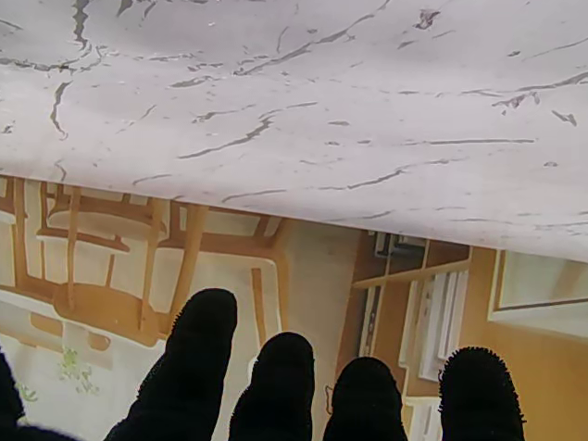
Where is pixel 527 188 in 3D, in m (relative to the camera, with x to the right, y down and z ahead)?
(0.115, -0.016, 0.261)

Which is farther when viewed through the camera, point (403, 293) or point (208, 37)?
point (403, 293)

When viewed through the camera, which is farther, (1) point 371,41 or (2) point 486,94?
(2) point 486,94

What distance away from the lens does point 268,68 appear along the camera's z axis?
177 millimetres

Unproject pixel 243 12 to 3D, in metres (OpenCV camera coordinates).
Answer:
(-0.015, -0.060, 0.144)

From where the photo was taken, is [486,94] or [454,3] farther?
[486,94]

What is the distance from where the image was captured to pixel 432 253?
509mm

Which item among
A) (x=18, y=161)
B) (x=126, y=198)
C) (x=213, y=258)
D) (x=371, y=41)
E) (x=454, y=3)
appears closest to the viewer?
(x=454, y=3)

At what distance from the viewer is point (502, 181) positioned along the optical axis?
0.255m

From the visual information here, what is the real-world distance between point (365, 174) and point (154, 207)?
1.260 feet

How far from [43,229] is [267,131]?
1.811 feet

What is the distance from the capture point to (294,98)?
199mm

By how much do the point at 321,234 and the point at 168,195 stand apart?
16.4cm

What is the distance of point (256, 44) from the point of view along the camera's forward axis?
16.1 centimetres

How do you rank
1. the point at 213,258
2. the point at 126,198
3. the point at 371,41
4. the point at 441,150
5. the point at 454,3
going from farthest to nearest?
the point at 126,198 → the point at 213,258 → the point at 441,150 → the point at 371,41 → the point at 454,3

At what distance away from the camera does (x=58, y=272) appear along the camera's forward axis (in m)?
0.672

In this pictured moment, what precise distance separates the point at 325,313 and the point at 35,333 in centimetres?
42.8

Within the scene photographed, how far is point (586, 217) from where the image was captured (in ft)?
0.954

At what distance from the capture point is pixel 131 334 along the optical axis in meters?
0.633

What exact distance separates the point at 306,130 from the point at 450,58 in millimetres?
93

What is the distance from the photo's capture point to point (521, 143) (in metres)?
0.205

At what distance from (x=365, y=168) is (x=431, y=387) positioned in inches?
12.05

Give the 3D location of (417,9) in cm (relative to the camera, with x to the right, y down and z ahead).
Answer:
(3.1, -5.3, 12.9)
